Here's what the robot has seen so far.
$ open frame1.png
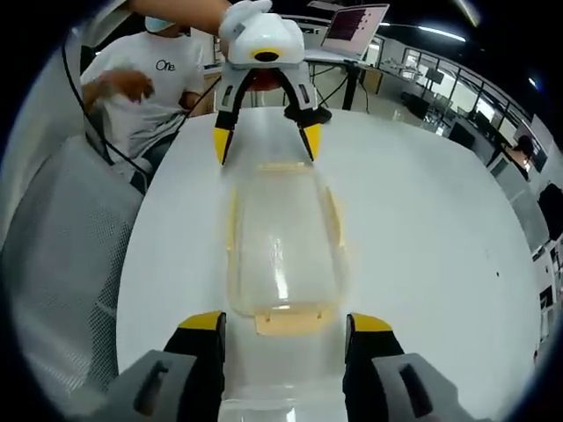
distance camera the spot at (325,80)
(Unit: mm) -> 2614
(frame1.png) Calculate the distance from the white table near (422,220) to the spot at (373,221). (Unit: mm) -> 92
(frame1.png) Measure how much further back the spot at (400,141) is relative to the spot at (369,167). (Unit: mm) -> 73
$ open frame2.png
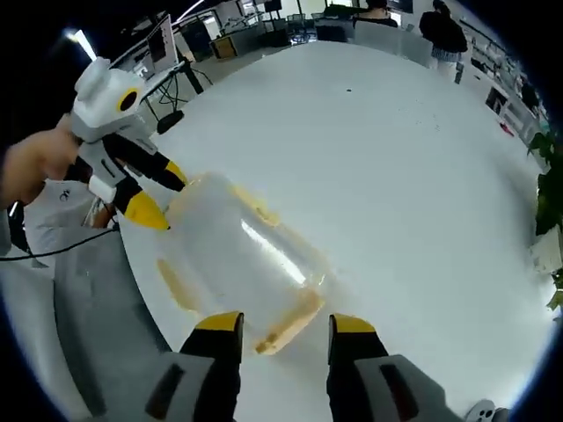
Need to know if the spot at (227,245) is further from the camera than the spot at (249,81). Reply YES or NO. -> NO
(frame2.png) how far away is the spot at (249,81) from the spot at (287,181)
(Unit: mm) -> 441
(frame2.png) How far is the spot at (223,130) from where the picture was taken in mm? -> 342
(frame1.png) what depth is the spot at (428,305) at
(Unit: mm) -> 145
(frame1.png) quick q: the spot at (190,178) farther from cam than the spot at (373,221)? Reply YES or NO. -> YES
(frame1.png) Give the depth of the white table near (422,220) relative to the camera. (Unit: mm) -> 211
